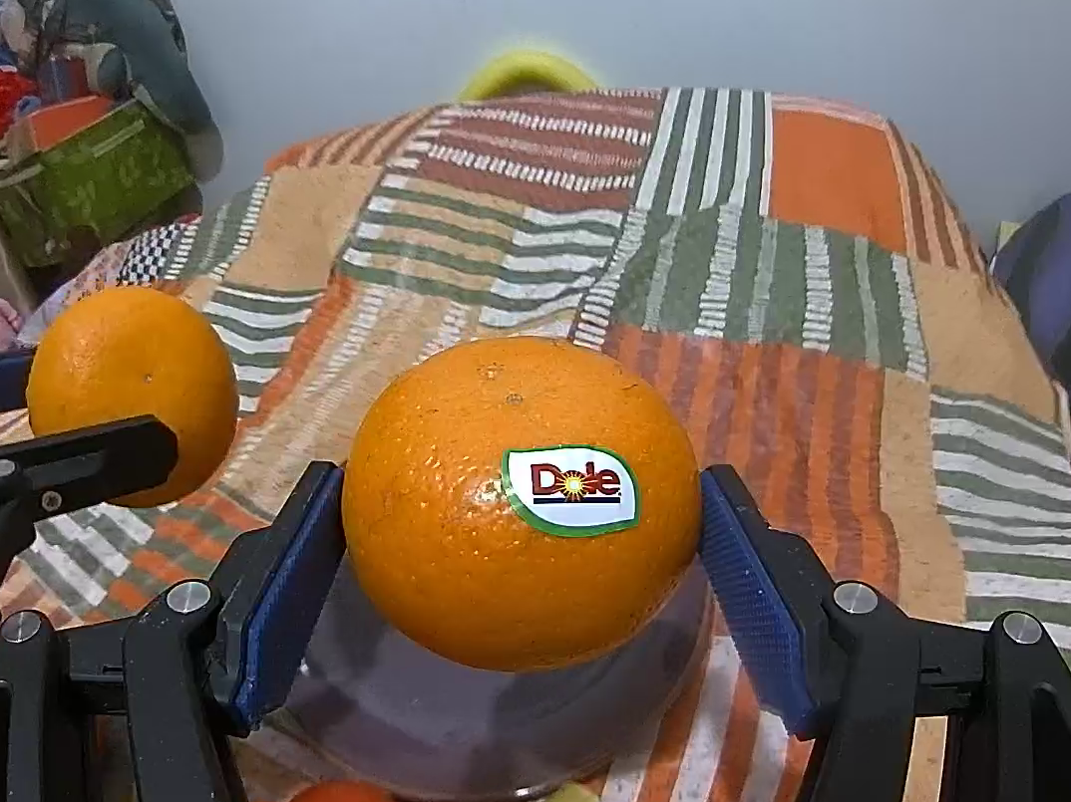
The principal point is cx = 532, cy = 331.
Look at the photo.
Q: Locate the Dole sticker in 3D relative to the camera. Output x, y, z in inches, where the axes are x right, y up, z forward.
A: 0.0, -1.0, 3.5
